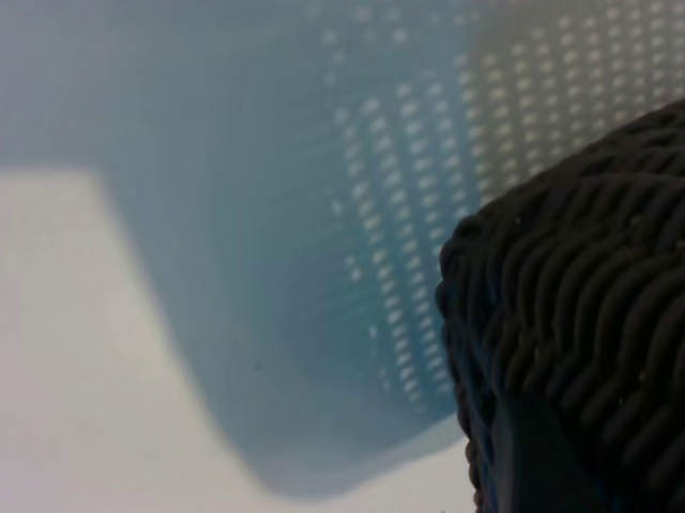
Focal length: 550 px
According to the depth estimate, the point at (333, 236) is 142 mm from the camera.
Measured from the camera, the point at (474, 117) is 138 mm away.
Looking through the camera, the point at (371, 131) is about 131 mm away.
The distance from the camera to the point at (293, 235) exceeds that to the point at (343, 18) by 23 mm.
